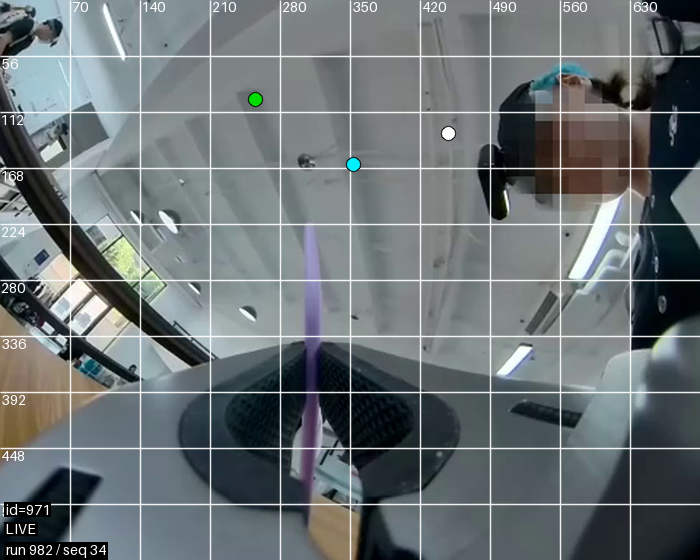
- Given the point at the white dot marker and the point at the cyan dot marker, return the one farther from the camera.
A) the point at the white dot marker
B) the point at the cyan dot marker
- B
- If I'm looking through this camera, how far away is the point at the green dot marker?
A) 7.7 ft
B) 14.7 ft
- A
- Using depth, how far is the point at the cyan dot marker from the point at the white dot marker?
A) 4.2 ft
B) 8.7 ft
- A
